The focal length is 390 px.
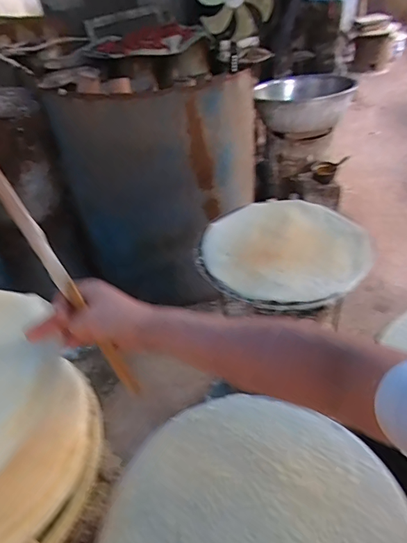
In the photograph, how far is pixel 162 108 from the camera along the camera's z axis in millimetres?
1375

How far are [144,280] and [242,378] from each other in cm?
155.7

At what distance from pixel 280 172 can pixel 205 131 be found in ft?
2.49

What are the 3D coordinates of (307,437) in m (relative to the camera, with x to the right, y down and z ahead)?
(0.144, 0.229, 0.545)

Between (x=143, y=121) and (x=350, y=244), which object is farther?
(x=143, y=121)

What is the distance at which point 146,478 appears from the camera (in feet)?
1.72

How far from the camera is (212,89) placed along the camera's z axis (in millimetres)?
1429

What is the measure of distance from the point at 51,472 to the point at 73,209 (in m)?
1.48

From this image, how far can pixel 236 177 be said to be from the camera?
1.71m

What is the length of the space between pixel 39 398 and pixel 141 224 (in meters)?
1.35

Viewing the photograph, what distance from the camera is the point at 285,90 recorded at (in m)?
2.22

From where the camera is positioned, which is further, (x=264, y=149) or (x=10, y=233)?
(x=264, y=149)

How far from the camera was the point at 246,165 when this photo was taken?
1.78 m

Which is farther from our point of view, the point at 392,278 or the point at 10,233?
the point at 392,278

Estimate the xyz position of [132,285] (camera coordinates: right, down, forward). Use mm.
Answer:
(-352, 67, 1951)

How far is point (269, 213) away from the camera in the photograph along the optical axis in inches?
39.33

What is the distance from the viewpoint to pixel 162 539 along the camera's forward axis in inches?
18.45

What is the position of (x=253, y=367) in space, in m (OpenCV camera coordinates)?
(0.050, 0.095, 0.389)

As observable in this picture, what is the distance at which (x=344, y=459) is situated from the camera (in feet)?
1.70

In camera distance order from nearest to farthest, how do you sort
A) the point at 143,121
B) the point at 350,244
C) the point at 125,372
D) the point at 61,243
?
1. the point at 125,372
2. the point at 350,244
3. the point at 143,121
4. the point at 61,243

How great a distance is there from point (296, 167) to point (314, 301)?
1498mm

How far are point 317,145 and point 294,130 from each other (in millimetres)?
139

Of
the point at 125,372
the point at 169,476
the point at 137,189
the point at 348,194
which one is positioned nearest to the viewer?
the point at 125,372
